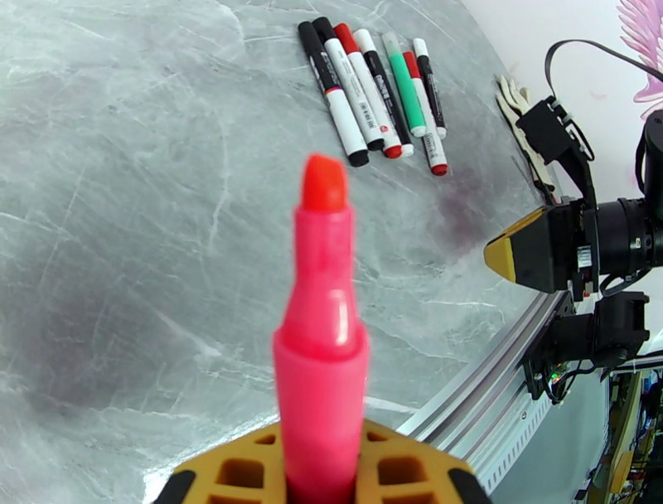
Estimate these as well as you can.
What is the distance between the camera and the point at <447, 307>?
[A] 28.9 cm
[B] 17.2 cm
A
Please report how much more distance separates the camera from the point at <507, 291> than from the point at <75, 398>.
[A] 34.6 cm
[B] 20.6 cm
B
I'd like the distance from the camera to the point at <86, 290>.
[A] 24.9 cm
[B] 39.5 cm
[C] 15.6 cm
C
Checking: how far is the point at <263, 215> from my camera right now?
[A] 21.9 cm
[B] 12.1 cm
A
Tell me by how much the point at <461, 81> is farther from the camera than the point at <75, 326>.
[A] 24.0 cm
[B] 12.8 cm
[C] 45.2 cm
A
